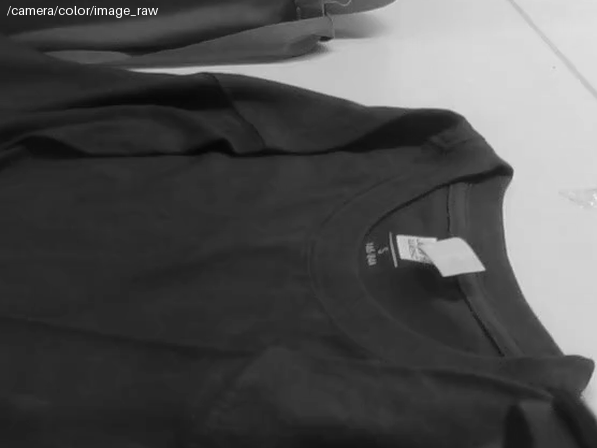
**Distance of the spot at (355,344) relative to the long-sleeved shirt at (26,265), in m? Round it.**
Somewhere around 0.14 m.

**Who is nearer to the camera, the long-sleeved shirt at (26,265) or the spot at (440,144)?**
It's the long-sleeved shirt at (26,265).

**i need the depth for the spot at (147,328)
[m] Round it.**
Roughly 0.37 m.

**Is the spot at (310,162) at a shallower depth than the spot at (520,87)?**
Yes

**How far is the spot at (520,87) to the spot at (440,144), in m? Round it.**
roughly 0.11 m

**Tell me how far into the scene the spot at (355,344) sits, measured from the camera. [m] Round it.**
About 0.37 m.

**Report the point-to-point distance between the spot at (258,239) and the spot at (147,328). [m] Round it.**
About 0.08 m.

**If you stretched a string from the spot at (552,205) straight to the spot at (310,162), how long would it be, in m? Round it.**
My estimate is 0.12 m.

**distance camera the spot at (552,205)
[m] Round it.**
It's roughly 0.48 m from the lens.

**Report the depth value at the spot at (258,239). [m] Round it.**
Estimated at 0.43 m.

